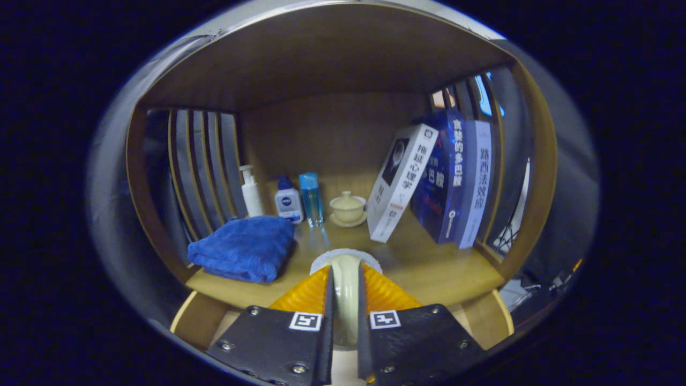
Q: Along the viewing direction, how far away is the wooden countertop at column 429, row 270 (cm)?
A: 23.5 cm
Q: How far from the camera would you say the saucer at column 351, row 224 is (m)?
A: 0.383 m
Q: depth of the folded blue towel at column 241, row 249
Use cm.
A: 22.3 cm
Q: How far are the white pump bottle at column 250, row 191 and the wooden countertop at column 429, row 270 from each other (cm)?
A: 42.5 cm
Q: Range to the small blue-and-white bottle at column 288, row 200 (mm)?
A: 402 mm
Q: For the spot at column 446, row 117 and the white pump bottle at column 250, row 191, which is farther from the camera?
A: the white pump bottle at column 250, row 191
